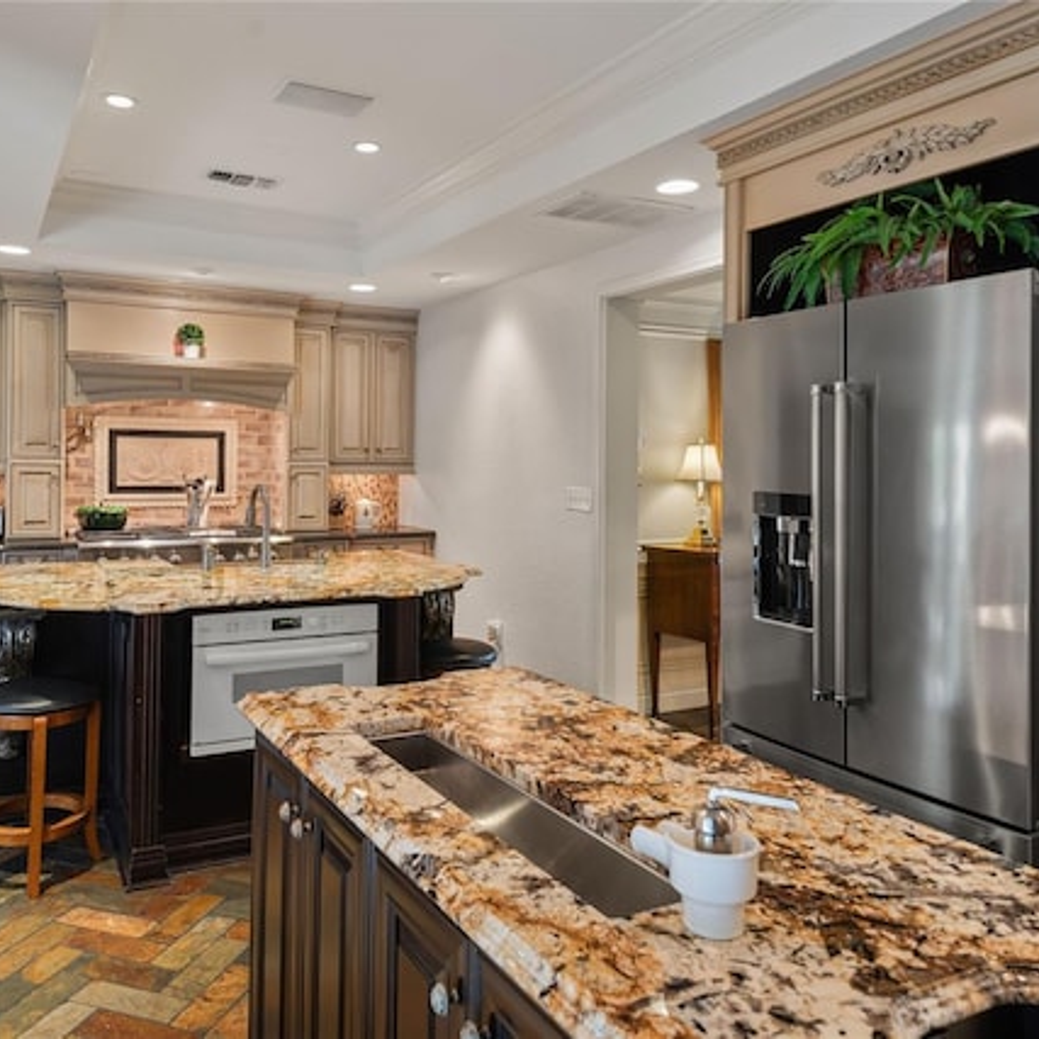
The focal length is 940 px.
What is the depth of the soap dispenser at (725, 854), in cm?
102.6
